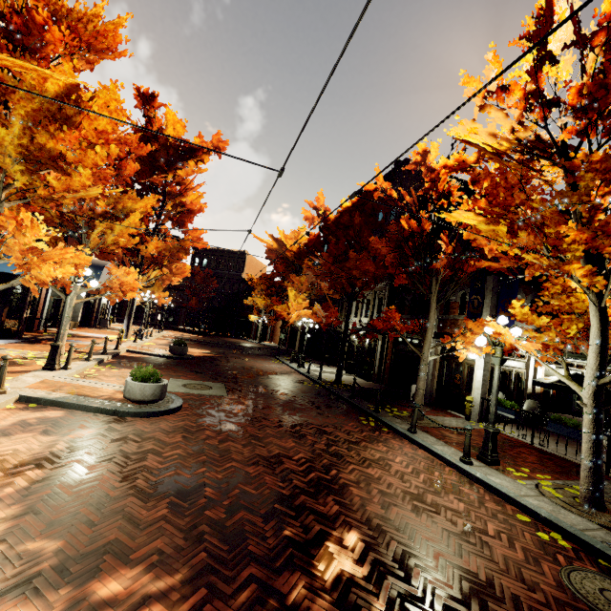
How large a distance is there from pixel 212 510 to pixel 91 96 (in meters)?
8.78

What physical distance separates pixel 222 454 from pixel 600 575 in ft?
19.6

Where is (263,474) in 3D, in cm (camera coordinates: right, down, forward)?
(-76, 303, 549)

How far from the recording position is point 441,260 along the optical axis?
10531 mm

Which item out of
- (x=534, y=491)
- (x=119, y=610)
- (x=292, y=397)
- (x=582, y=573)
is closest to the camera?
(x=119, y=610)

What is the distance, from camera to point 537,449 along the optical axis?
32.0 feet

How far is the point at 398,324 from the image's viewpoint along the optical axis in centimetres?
1116

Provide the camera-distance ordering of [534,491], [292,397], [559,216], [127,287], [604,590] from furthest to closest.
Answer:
[127,287] → [292,397] → [534,491] → [559,216] → [604,590]

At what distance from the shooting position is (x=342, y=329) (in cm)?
1652

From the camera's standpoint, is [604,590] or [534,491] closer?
[604,590]

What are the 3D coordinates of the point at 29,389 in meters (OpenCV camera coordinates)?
(-6.83, 2.09, 7.55)

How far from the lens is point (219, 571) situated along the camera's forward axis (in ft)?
10.6

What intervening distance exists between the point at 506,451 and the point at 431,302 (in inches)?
205

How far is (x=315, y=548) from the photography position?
3805mm

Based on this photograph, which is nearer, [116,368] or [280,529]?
[280,529]

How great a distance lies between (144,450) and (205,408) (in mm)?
3178

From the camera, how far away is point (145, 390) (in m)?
7.75

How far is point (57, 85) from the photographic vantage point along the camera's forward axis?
20.9ft

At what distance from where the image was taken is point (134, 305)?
21.5 metres

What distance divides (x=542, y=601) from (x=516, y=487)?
129 inches

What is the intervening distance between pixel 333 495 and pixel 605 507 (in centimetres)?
540

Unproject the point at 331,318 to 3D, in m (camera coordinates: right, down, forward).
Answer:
(1.30, 0.64, 15.15)

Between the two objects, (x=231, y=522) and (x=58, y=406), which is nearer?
(x=231, y=522)
